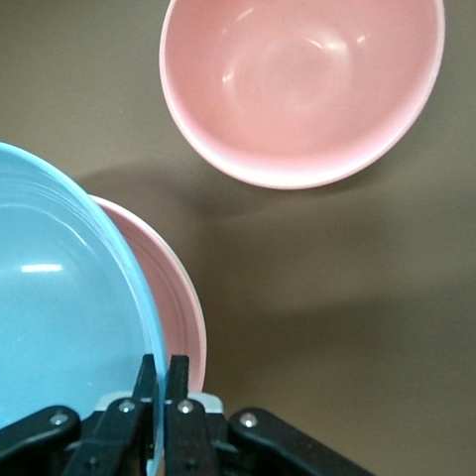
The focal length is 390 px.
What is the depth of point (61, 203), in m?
0.14
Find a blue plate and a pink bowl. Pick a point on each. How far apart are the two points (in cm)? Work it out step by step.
Blue plate: at (15, 307), depth ≈ 15.8 cm
Pink bowl: at (291, 93), depth ≈ 23.5 cm
Difference across the image ≈ 17.9 cm
Depth difference = 23.5 − 15.8 = 7.7 cm
Distance = √(difference across the image² + depth difference²) = √(17.9² + 7.7²) = 19.5 cm
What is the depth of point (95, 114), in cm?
27.2
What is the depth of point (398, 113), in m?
0.19
